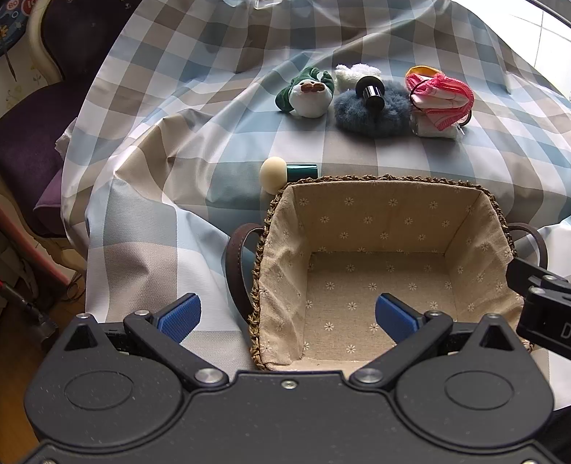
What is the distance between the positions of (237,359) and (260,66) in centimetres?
59.8

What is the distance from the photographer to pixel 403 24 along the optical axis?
431 millimetres

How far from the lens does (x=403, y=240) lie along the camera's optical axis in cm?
28.7

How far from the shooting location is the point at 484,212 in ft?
0.731

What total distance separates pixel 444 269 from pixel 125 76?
2.124 ft

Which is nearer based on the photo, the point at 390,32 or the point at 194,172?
the point at 194,172

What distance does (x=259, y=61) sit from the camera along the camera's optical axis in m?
0.543

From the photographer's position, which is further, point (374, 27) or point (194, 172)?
point (374, 27)

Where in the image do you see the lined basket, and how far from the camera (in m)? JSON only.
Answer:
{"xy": [378, 218], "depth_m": 0.271}

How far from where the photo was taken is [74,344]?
0.064 meters

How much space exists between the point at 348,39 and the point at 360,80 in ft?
1.118

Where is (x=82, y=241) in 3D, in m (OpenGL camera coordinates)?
(-0.287, -0.013, -0.306)

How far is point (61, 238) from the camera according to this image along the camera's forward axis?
1.435ft

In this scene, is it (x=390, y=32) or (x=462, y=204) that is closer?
(x=462, y=204)

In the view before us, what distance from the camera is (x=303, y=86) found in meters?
0.297

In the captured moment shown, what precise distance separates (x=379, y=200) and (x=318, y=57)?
0.415m

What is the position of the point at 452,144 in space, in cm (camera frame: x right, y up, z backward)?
(21.5, 11.3, -28.8)

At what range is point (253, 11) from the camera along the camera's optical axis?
1.579 feet

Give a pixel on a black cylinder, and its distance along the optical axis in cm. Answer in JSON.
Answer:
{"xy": [371, 92], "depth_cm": 27.9}
